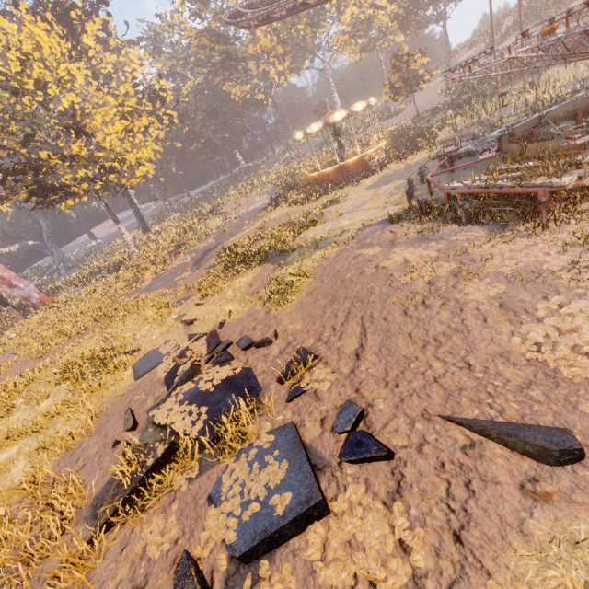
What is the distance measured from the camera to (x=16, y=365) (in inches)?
596

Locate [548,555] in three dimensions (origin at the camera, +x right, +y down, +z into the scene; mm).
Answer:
(2336, 2395, 2703)

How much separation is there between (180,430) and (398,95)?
4161 centimetres

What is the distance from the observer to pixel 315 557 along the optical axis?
11.3ft

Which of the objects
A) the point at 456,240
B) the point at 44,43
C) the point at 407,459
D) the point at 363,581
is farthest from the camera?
the point at 44,43

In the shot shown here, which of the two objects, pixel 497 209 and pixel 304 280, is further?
pixel 304 280

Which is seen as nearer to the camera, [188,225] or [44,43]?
[44,43]

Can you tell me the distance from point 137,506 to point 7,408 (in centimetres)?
876

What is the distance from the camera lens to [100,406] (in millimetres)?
8695

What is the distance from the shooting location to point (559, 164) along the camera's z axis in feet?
24.9

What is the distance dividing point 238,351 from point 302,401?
3.14 metres

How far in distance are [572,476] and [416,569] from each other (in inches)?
77.5

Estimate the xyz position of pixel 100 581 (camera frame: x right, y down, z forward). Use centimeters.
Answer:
(-280, 414, 425)

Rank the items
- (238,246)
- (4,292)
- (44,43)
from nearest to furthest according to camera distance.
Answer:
1. (238,246)
2. (44,43)
3. (4,292)

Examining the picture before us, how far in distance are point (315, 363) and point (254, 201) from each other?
132 feet

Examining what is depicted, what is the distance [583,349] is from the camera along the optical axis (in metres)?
4.30

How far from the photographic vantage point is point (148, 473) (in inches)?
202

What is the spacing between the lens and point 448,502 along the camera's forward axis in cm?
344

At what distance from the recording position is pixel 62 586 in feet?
14.5

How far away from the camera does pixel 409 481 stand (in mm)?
3777

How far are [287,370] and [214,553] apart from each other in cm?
319

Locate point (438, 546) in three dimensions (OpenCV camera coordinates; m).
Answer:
(1.54, 2.69, 3.14)

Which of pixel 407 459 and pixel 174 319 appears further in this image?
pixel 174 319
